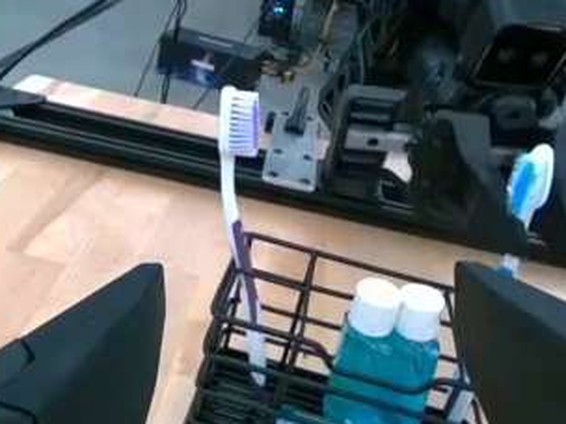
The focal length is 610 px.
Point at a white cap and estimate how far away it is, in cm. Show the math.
Location: (423, 304)
Edge pixels: (417, 341), (424, 286)
Size in the image = √((424 − 417)² + (341 − 286)²) = 55 px
Actual size ≈ 2.8 cm
Depth = focal length × actual size / size in the image = 610 × 2.8 / 55 = 31.1 cm
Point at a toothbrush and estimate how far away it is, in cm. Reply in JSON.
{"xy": [237, 103], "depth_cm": 25.0}
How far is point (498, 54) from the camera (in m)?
0.314
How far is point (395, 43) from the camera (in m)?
0.414
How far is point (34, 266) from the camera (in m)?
0.420
